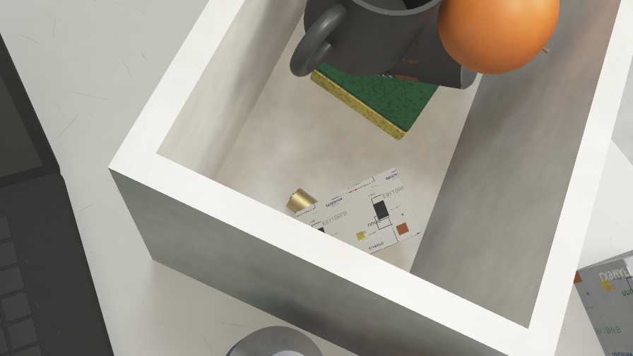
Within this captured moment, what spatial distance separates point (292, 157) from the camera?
1.590 feet

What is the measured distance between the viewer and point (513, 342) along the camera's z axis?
0.245 metres

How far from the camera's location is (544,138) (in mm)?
328

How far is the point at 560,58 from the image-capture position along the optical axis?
36.1 centimetres

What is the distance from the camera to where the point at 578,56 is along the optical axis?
13.15 inches

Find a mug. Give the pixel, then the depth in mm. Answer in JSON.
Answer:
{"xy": [359, 34], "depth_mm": 339}

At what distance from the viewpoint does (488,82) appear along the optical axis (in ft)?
1.667

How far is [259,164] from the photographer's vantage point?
47.7 cm

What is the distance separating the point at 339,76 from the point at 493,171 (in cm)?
16.1

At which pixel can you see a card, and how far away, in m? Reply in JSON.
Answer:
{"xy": [366, 214], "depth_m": 0.435}

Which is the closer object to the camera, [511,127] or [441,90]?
[511,127]

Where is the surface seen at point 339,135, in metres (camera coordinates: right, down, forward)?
(0.019, -0.036, 0.498)

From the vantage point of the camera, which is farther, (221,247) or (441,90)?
(441,90)

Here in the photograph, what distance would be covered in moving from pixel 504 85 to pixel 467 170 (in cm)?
7.3

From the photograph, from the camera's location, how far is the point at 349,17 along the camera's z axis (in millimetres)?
327

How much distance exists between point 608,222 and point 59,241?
1.498 feet

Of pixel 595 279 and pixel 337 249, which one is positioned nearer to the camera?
pixel 337 249

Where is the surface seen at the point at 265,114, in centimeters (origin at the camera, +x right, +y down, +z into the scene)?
(-4.2, -5.4, 49.2)

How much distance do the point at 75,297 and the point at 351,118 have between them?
0.258 m
